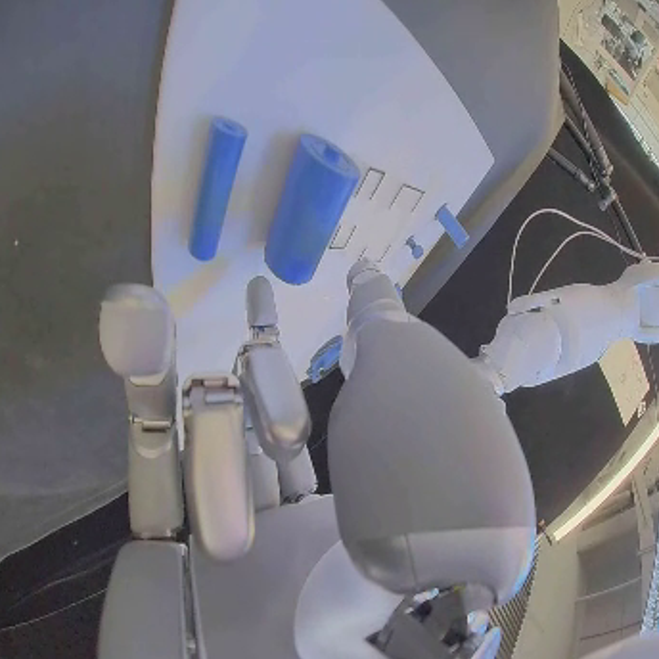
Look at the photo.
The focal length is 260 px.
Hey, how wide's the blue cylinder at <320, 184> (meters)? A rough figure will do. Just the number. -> 0.03
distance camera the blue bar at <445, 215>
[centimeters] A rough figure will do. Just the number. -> 26
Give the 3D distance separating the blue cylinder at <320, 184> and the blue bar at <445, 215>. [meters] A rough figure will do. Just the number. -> 0.21
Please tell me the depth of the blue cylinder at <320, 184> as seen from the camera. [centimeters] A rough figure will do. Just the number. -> 11
